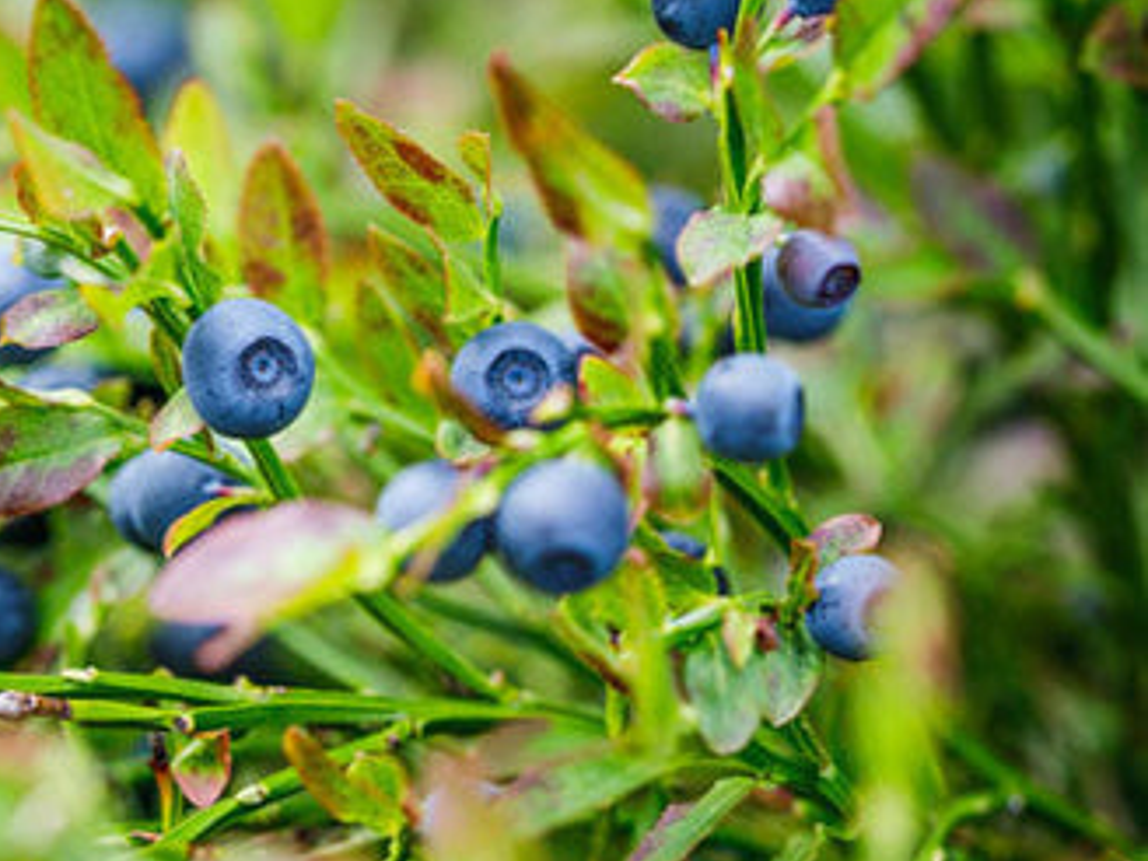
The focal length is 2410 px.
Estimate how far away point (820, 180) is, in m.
0.135
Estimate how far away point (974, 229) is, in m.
0.192
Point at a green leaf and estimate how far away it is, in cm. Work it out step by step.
Position in the image: (92, 103)
Opposite edges: (36, 5), (162, 218)
Apparent span = sqrt((162 - 36)^2 + (218 - 5)^2) = 247 px
True span ≈ 1.5 cm
Distance from the camera = focal length * true span / apparent span = 2410 * 1.5 / 247 = 14.6 cm
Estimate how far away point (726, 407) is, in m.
0.131
